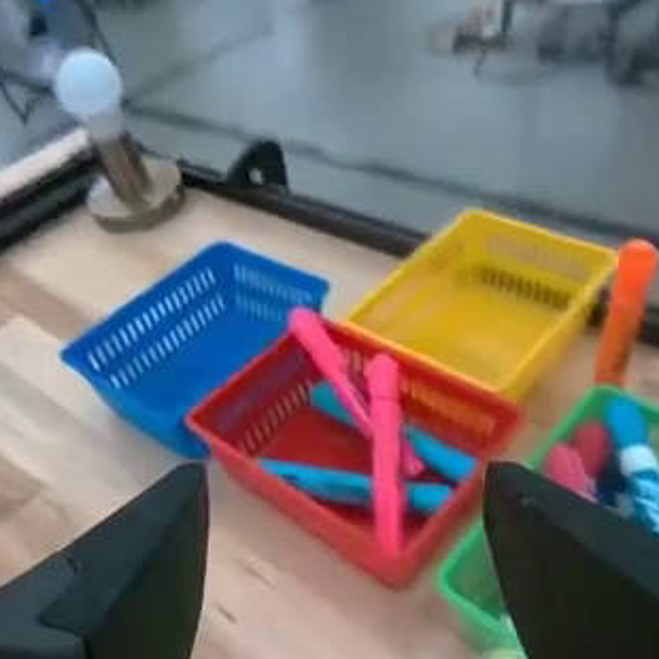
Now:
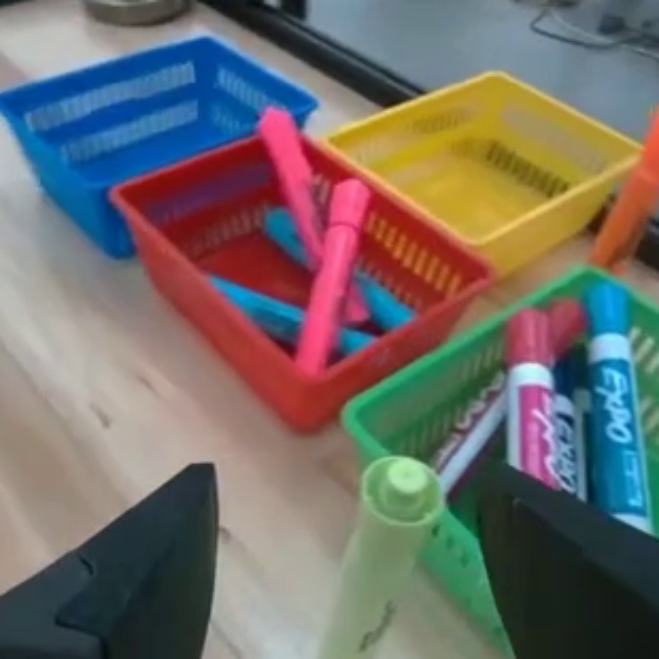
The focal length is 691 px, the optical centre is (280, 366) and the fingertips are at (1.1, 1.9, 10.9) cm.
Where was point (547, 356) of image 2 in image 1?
[587, 483]
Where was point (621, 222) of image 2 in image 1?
[616, 337]
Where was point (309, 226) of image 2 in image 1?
[355, 404]
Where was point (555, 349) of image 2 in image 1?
[592, 473]
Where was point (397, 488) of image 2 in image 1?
out of view
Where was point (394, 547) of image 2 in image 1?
out of view
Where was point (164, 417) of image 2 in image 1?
[277, 601]
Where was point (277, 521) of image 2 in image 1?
out of view
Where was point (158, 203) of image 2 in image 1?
[221, 414]
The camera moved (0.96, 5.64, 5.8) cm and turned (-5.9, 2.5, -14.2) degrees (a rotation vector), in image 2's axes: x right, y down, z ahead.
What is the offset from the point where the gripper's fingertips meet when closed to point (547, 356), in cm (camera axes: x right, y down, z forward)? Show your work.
Match in image 1: (587, 483)
Lens distortion: small
Corrected for the turn = (587, 483) rotated by (5.9, -2.5, 14.2) degrees = (519, 475)
Parallax in y = 475 - 356 = 119 px
Pixels from centre = 475 - 366 = 109 px
Depth = (focal length · move down - pixels from centre · move ahead) / parallax = (691 · 5.64 - 109 · 5.8) / 119 = (3897.24 - 632.2) / 119 = 3265.04 / 119 = 27.4 cm
Right of the camera = (x - centre x) · depth / focal length = (547 - 280) · 27.4 / 691 = 10.6 cm
Down from the camera = (y - centre y) · depth / focal length = (356 - 366) · 27.4 / 691 = -0.4 cm
From the fingertips = (right, down, depth) - fingertips = (10.6, -0.4, 27.4) - (1.1, 1.9, 10.9) = (9.5, -2.3, 16.5) cm
Would closing now pinch that exact spot? no
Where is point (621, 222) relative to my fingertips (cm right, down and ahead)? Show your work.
Match in image 1: (616, 337)
Lens distortion: small
Corrected for the turn = (616, 337) rotated by (5.9, -2.5, 14.2) degrees = (586, 346)
Parallax in y = 346 - 222 = 124 px
Pixels from centre = 346 - 366 = -20 px
Depth = (focal length · move down - pixels from centre · move ahead) / parallax = (691 · 5.64 - (-20) · 5.8) / 124 = (3897.24 - (-116)) / 124 = 4013.24 / 124 = 32.4 cm
Right of the camera = (x - centre x) · depth / focal length = (621 - 280) · 32.4 / 691 = 16.0 cm
Down from the camera = (y - centre y) · depth / focal length = (222 - 366) · 32.4 / 691 = -6.8 cm
From the fingertips = (right, down, depth) - fingertips = (16.0, -6.8, 32.4) - (1.1, 1.9, 10.9) = (14.9, -8.7, 21.5) cm
Would closing now pinch that exact spot? no
